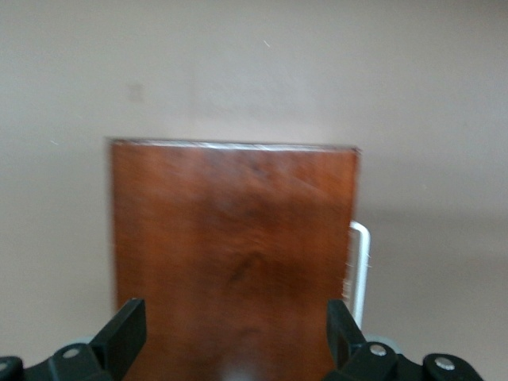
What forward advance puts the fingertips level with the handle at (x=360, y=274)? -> I'd say 25.3 cm.
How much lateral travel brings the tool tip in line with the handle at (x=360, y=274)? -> That's 15.3 cm right.
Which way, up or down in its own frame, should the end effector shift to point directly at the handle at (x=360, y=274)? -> Move down.
